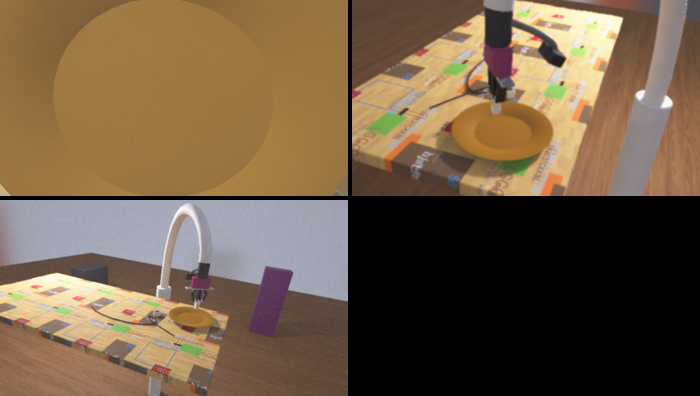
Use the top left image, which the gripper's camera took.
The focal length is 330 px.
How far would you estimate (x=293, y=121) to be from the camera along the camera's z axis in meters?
0.174

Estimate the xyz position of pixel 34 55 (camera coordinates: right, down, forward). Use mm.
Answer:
(-70, -22, 164)

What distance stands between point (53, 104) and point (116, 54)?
48 millimetres

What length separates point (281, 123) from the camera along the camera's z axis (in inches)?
6.98

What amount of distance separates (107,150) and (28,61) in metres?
0.066

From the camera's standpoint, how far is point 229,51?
0.538ft

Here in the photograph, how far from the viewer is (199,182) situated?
0.649 feet

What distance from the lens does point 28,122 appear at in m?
0.179

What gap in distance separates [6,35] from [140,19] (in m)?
0.065

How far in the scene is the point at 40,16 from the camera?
154mm

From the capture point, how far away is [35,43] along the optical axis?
0.161 m

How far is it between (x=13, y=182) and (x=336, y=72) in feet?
0.610

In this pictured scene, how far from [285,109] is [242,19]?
5.4 centimetres

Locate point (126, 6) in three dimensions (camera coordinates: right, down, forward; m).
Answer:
(-0.023, -0.044, 0.157)

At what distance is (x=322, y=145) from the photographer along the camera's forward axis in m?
0.175

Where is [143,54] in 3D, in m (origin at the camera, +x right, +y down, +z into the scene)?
(-0.016, -0.022, 0.166)

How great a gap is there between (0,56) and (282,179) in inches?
6.49

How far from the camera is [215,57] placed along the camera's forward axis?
16.6 cm
